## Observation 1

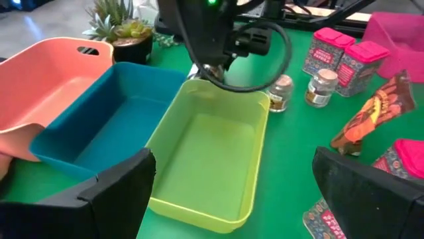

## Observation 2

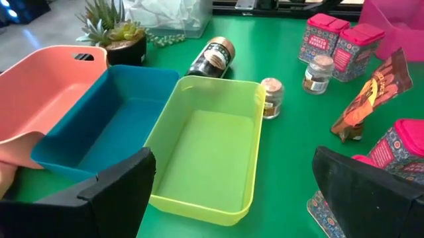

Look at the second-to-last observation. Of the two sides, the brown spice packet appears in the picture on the right.
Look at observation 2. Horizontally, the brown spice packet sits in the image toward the right.
